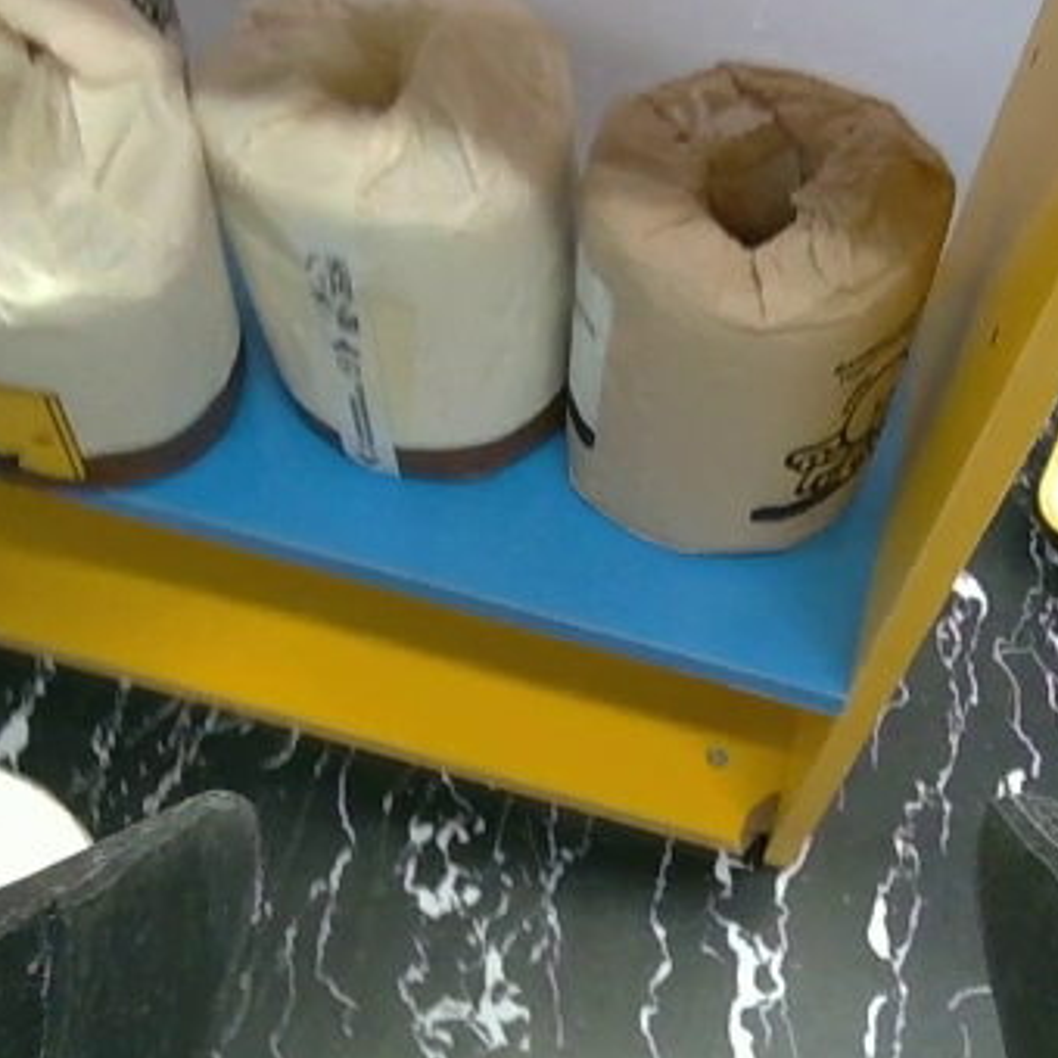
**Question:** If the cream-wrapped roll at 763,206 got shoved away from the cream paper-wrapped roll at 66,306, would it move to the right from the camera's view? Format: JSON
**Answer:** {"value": "yes"}

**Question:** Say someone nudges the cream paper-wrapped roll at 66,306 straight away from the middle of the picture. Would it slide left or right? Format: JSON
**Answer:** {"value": "left"}

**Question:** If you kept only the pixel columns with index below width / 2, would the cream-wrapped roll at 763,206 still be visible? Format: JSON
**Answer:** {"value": "no"}

